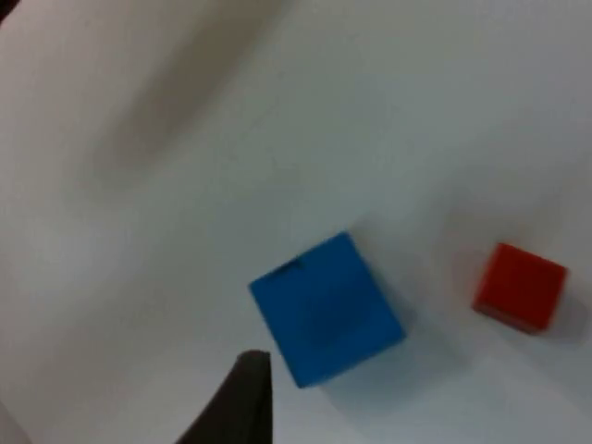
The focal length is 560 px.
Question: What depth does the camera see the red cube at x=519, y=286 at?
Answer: approx. 23.7 cm

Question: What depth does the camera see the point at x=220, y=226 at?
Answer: approx. 30.9 cm

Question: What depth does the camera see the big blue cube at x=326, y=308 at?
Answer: approx. 23.8 cm

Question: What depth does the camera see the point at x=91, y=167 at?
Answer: approx. 33.4 cm

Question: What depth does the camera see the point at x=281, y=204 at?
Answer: approx. 30.5 cm

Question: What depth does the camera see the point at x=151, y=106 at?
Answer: approx. 33.6 cm

